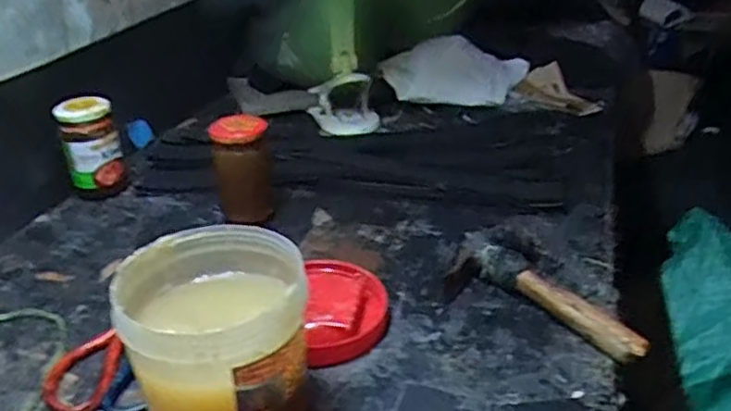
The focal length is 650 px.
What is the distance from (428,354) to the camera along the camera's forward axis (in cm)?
53.5

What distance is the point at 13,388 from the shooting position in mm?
511

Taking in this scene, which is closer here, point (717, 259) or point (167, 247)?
point (167, 247)

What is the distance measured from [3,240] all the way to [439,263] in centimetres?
47.4

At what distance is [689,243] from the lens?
1.02 meters

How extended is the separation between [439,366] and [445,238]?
0.19 meters

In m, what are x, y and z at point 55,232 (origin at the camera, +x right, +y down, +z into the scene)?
(-0.339, 0.030, 0.715)

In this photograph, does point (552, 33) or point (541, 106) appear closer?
point (541, 106)

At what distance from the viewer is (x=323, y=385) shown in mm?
502

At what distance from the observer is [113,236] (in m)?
0.71

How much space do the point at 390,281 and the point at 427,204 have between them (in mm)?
150

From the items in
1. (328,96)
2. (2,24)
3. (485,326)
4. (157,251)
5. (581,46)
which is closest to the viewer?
(157,251)

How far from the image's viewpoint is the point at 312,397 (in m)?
0.49

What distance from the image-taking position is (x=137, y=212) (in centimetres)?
74.9

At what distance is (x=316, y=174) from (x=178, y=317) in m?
0.37

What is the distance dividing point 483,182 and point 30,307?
1.619 ft

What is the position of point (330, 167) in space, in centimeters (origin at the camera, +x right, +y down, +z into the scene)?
(-4.3, -4.7, 80.4)

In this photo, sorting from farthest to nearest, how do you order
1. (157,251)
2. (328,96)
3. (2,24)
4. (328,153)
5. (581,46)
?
(581,46), (328,96), (328,153), (2,24), (157,251)

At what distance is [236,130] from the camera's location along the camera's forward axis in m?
0.67

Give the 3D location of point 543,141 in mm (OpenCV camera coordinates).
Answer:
(237, -86, 872)

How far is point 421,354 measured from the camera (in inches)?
21.05

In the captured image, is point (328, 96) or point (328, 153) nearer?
point (328, 153)

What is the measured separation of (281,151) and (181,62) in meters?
0.27
